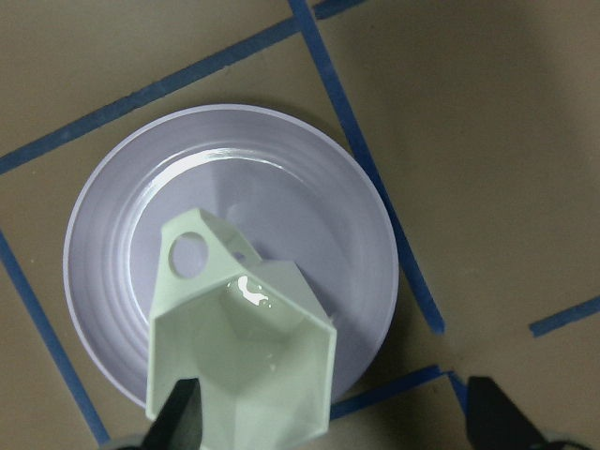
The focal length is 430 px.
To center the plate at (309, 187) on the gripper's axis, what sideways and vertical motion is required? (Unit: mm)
It's 8 mm to the left and 70 mm up in the gripper's frame.

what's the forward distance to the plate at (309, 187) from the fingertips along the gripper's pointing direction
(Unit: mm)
It's 118 mm.

